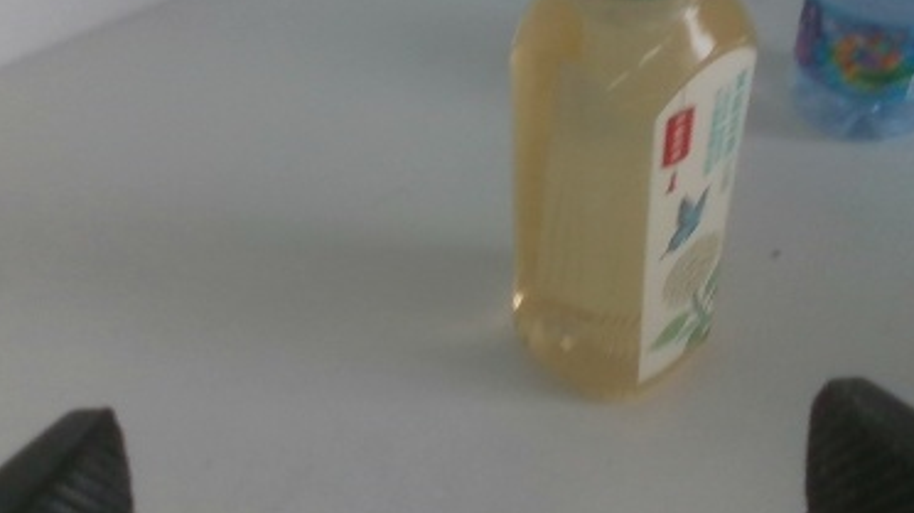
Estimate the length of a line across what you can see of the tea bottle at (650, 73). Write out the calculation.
Real size ≈ 6.9 cm
Edges: (512, 73), (753, 73)
Size in pixels = 753 - 512 = 241 px
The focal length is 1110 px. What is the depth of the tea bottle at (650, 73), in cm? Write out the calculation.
Distance from the camera = focal length × real size / size in pixels = 1110 × 6.9 / 241 = 31.8 cm
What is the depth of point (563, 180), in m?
0.332
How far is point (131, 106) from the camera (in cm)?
53.2
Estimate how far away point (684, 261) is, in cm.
35.7
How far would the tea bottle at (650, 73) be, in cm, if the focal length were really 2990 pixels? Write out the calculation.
Distance from the camera = focal length × real size / size in pixels = 2990 × 6.9 / 241 = 85.6 cm
